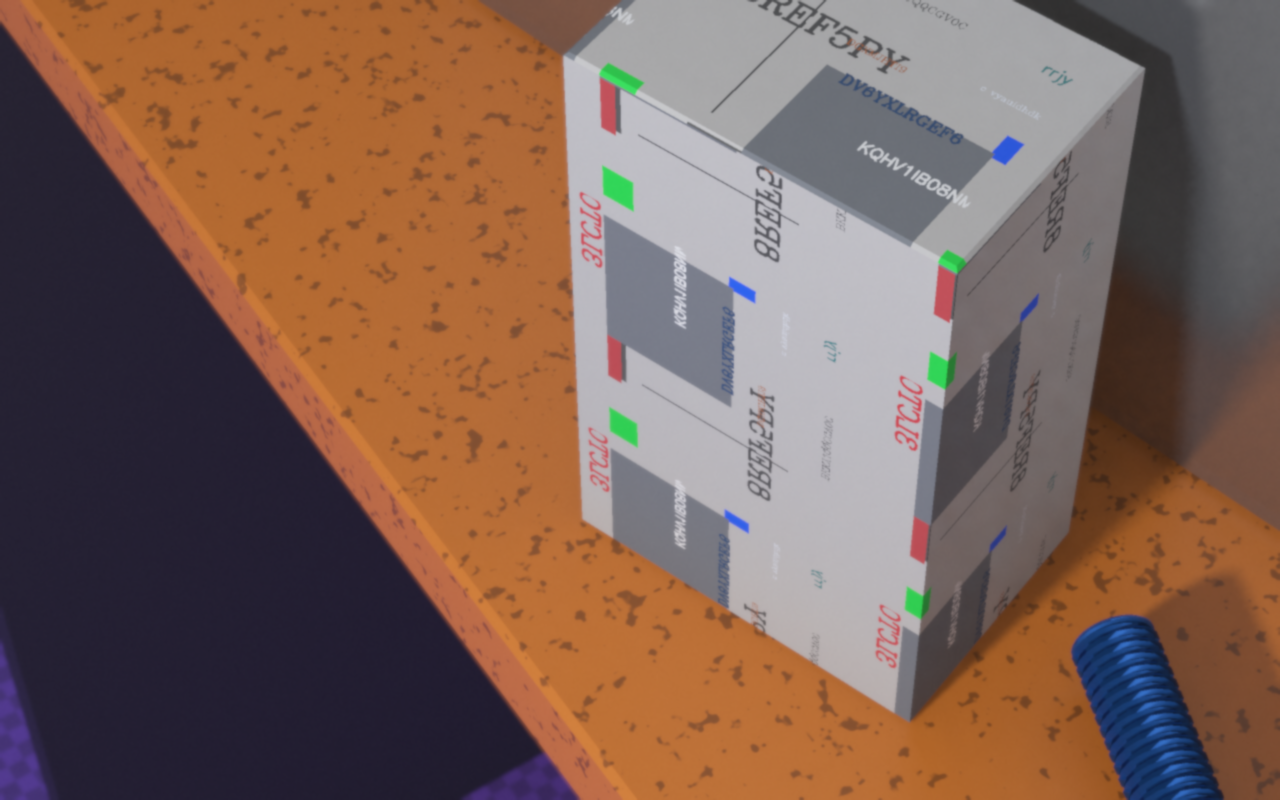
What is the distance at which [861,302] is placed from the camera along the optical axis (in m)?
0.617

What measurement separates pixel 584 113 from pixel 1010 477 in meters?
0.126

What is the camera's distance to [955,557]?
68.0 cm

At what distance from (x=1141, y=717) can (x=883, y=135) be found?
15.3 cm

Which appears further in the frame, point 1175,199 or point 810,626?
point 810,626

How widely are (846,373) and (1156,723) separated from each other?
0.114 meters

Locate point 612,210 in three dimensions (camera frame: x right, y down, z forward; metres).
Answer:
(-0.006, -0.039, 0.652)

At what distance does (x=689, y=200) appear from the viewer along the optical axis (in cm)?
63.2

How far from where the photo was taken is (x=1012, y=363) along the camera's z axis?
0.646m

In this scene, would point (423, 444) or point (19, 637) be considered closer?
point (423, 444)

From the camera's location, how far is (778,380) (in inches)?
25.78

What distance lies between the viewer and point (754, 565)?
0.712 meters

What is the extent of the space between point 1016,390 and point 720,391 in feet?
0.204

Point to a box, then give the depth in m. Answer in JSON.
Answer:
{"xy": [842, 307], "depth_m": 0.622}

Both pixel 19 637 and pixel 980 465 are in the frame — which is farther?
pixel 19 637

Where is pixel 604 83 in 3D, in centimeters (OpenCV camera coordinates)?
(-0.7, -6.2, 62.4)

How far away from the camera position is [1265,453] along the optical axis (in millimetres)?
721

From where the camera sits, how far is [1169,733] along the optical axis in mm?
685
